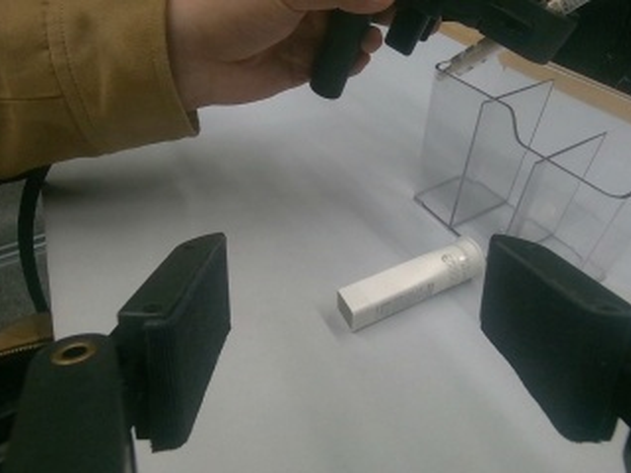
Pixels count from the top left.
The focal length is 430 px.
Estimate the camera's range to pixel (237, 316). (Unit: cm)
24.9
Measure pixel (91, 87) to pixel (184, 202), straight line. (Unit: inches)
3.9
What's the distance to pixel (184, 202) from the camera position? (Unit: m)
0.323
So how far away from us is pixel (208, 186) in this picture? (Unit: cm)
33.8
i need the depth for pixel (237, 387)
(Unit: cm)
21.8
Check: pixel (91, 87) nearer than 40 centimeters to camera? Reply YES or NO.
YES.
